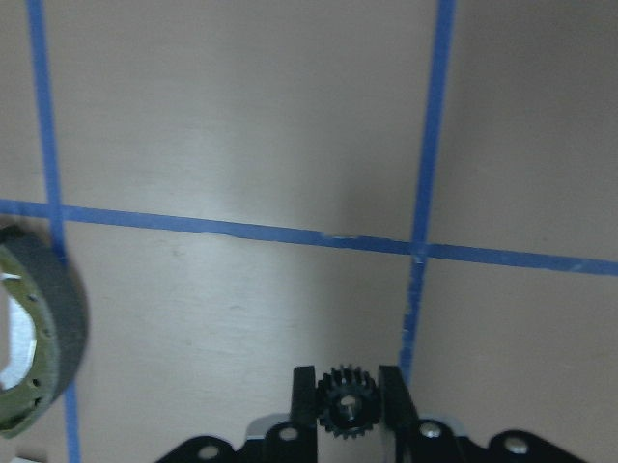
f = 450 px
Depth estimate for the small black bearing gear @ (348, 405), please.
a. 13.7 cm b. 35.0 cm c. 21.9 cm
a

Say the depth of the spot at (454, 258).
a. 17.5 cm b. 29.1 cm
b

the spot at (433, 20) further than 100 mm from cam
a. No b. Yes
b

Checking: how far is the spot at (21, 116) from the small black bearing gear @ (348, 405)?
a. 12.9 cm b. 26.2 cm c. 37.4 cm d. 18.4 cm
b

